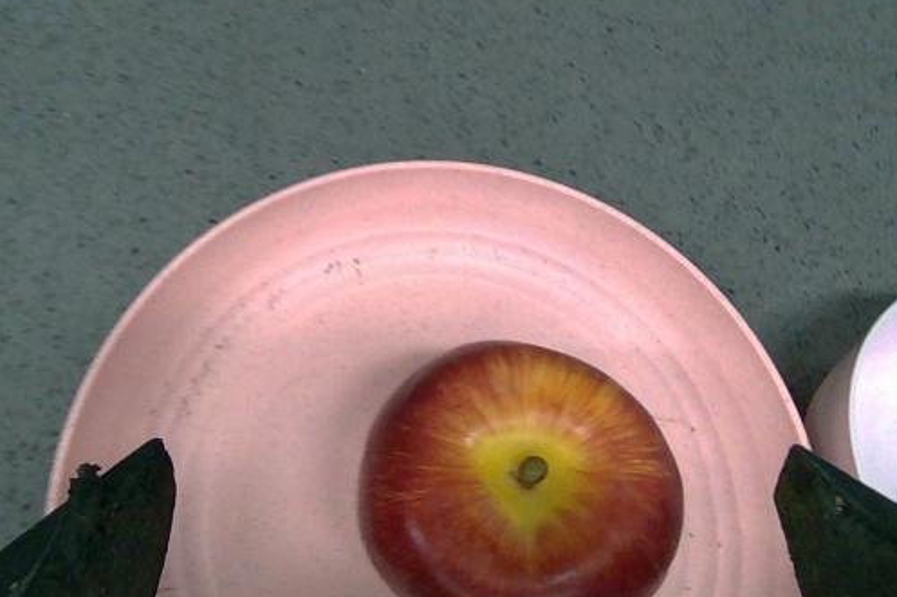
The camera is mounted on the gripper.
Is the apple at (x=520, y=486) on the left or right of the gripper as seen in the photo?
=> right
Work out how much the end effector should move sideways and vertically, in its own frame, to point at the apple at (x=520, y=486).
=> right by 17 millimeters, down by 44 millimeters
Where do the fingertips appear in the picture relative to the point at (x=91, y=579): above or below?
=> above
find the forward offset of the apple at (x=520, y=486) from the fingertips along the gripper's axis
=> roughly 46 millimeters
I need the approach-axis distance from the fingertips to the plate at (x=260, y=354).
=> roughly 126 millimeters
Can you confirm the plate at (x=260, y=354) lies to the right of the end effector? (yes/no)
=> no
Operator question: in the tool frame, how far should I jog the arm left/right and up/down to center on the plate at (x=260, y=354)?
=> left by 57 millimeters, down by 57 millimeters
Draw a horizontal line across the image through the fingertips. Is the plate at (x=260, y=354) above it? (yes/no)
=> yes
